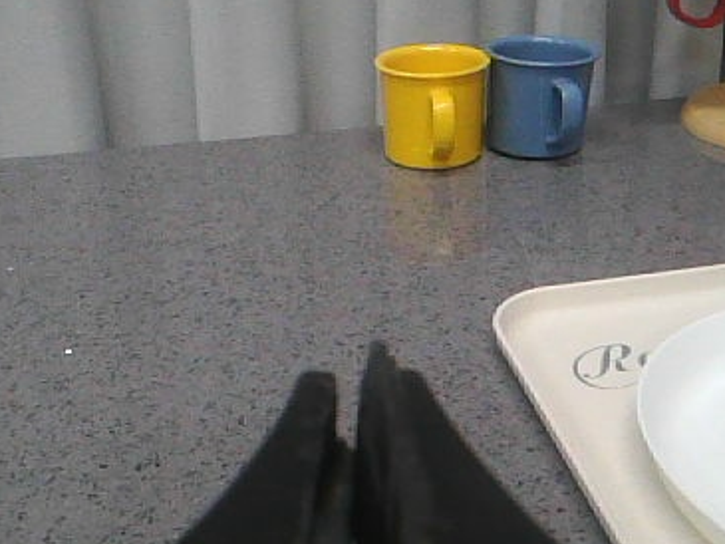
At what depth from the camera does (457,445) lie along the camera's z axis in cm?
9.9

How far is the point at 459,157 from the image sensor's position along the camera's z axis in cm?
64.9

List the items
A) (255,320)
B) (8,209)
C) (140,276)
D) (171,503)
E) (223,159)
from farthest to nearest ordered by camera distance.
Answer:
(223,159) > (8,209) > (140,276) > (255,320) > (171,503)

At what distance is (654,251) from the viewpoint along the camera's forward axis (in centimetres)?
53.3

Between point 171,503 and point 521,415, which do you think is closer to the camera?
point 171,503

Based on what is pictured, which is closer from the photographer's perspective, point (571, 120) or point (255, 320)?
point (255, 320)

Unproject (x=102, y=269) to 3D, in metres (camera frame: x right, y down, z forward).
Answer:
(-0.143, -0.002, 0.535)

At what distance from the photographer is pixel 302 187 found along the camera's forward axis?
63.2 cm

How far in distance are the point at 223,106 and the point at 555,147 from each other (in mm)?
241

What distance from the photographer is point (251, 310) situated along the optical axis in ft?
1.598

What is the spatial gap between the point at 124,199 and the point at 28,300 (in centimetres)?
13.5

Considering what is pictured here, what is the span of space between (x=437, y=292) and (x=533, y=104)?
200mm

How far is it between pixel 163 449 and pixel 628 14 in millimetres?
530

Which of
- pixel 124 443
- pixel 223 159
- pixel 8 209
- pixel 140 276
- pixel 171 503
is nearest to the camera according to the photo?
pixel 171 503

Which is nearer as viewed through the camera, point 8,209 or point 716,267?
point 716,267

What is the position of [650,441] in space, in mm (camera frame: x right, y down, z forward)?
(103, 60, 352)

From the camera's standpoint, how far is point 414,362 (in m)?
0.442

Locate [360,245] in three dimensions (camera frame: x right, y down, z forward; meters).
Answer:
(-0.001, -0.015, 0.551)

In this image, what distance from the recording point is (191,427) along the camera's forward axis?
15.79 inches

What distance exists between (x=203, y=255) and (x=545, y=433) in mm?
236

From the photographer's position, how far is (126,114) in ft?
2.334

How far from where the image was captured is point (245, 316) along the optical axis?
0.483m

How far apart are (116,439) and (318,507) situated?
325 mm
